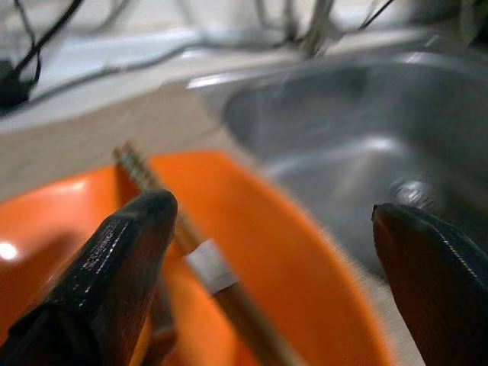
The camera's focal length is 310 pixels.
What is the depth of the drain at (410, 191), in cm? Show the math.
True size ≈ 9.1 cm
Edge pixels: (391, 186), (443, 201)
Apparent size = √((443 - 391)² + (201 - 186)²) = 54 px
Distance = focal length × true size / apparent size = 310 × 9.1 / 54 = 52.2 cm
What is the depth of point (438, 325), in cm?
7.0
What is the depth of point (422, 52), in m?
0.52
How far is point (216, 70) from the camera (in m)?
0.42
